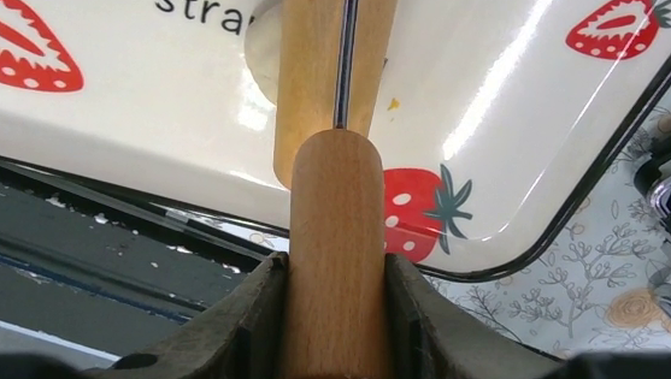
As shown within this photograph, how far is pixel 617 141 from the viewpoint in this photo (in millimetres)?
259

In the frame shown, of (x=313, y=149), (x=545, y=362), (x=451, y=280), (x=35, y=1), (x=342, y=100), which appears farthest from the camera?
(x=451, y=280)

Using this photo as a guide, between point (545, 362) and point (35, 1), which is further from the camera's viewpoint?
point (35, 1)

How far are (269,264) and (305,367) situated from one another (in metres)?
0.031

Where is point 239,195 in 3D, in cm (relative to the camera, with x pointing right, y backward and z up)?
(-5.3, -28.8, -0.3)

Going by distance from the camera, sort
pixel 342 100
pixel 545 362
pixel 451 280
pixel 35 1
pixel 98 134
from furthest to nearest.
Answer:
pixel 451 280
pixel 98 134
pixel 35 1
pixel 342 100
pixel 545 362

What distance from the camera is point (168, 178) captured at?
283 mm

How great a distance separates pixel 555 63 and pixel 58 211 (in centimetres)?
28.3

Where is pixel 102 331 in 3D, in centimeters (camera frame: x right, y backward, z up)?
(-16.2, -36.0, -9.9)

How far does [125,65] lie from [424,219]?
0.178 metres

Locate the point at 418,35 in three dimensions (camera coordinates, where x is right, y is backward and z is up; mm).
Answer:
(39, -243, 71)

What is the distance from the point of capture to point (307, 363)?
111 mm

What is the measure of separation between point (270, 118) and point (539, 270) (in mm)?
194

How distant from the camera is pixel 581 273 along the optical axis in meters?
0.330

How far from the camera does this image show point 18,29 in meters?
0.240

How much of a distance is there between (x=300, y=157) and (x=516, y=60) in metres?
0.140

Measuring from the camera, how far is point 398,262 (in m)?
0.134

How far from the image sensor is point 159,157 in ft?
0.915

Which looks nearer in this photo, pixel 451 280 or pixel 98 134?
pixel 98 134

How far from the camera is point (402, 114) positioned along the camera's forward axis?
266mm

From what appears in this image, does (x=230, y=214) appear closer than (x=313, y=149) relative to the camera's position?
No

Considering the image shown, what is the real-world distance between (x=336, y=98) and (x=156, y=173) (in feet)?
0.462

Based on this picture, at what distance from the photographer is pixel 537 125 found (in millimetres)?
268
